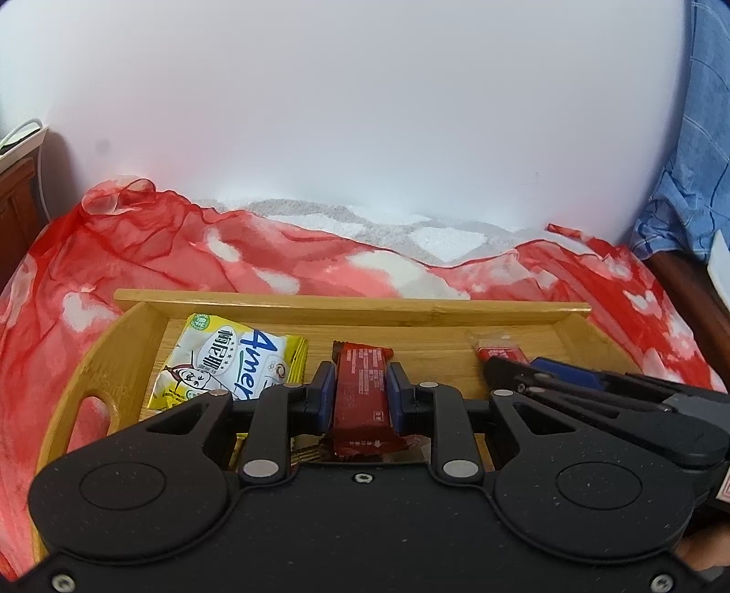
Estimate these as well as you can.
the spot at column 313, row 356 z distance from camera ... 20.6 centimetres.
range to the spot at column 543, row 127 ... 38.1 centimetres.
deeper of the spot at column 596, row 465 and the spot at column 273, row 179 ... The spot at column 273, row 179.
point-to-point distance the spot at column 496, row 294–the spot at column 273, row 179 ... 29.8 centimetres.
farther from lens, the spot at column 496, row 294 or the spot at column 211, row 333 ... The spot at column 496, row 294.
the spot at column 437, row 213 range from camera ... 46.3 centimetres.
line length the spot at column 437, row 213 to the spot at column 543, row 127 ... 20.0 centimetres.
